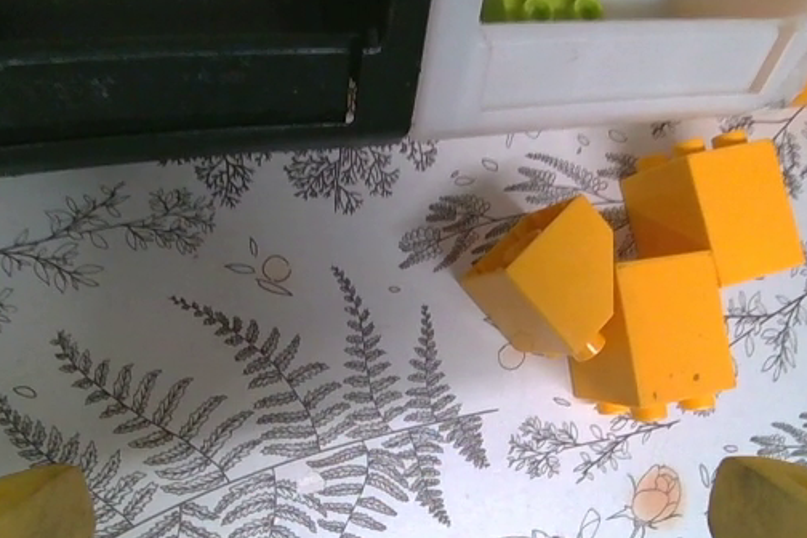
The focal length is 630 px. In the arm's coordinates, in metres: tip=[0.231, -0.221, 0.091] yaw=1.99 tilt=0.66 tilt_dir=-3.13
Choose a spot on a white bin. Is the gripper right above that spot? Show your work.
White bin: at (623, 61)
Spot straight below the gripper: (313, 432)
Offset right in the image ≈ 0.071 m
Offset up in the image ≈ 0.092 m
Image right, in the arm's axes = (cos(yaw), sin(yaw)) = (cos(1.99), sin(1.99)) = (-0.407, 0.913)
Image up, in the arm's axes = (-sin(yaw), cos(yaw)) = (-0.913, -0.407)
Move = offset right · image right + offset up · image up = 0.071 · (-0.407, 0.913) + 0.092 · (-0.913, -0.407) = (-0.113, 0.027) m
Target = tip + move = (0.231, -0.221) + (-0.113, 0.027) = (0.118, -0.194) m
Length of the move = √((-0.113)² + 0.027²) = 0.116 m
Lined up (within 0.02 m)? 0.116 ≥ 0.02, so no
